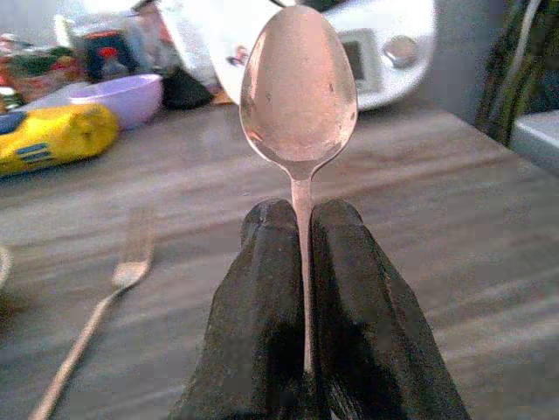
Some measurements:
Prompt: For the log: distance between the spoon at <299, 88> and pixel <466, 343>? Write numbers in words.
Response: thirteen centimetres

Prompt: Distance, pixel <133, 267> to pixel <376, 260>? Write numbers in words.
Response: twenty-two centimetres

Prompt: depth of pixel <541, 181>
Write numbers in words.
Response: twenty-six centimetres

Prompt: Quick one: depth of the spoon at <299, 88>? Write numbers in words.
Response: twelve centimetres

